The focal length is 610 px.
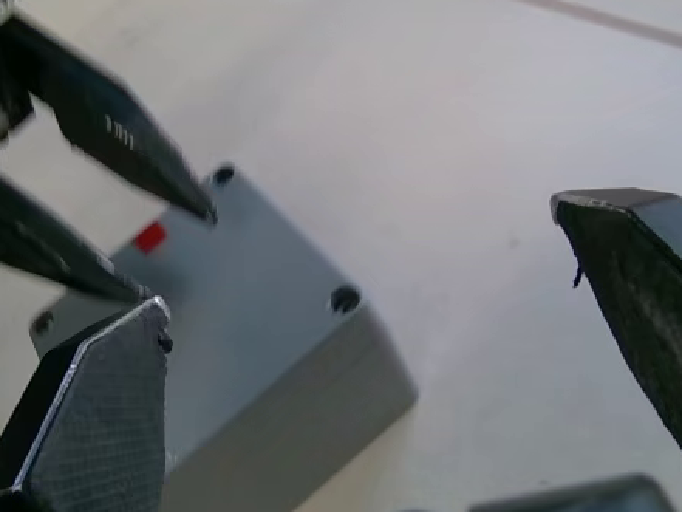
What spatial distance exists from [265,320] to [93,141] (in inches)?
2.88

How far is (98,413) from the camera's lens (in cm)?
7.5

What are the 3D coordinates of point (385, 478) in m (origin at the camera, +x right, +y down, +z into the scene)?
(0.013, 0.063, 0.173)

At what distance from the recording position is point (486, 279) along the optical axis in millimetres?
200

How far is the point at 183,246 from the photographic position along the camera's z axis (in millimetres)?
167

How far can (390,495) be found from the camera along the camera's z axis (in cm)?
17.0

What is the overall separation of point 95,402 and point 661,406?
7.3 cm

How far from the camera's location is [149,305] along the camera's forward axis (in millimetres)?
103

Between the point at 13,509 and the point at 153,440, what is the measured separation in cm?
2.9

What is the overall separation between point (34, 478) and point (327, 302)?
0.289ft

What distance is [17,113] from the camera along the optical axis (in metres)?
0.170

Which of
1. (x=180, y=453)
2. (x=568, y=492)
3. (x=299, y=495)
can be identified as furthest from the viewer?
(x=299, y=495)

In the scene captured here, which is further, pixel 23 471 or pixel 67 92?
pixel 67 92

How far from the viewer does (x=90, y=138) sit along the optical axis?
0.166 m

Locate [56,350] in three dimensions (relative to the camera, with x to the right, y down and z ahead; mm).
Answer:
(-38, 13, 80)

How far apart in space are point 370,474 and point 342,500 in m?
0.011

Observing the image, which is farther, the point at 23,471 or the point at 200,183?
the point at 200,183

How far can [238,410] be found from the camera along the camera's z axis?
0.439 ft

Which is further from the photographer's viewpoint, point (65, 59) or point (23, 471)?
point (65, 59)

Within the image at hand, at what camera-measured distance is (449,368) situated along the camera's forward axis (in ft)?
0.598

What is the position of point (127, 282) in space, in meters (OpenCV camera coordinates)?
(-0.050, 0.006, 0.139)

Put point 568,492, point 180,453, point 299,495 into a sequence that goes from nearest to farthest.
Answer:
point 568,492
point 180,453
point 299,495

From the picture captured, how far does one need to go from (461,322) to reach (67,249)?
11.7cm
